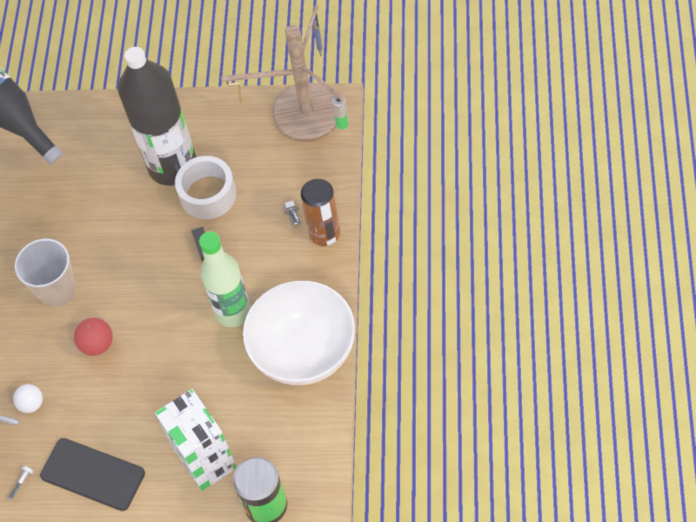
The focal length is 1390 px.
Prompt: From where this photo was taken, how far away is the box at x=196, y=439? No need to be exact.
Response: Roughly 2.0 meters.

Prompt: Which is farther away in this picture, the point at x=651, y=217 or the bottle at x=223, y=283?
Response: The farther one is the point at x=651, y=217.

Prompt: what's the real distance the point at x=65, y=51 to the box at x=196, y=439
No need to be exact.
Response: About 1.6 meters.

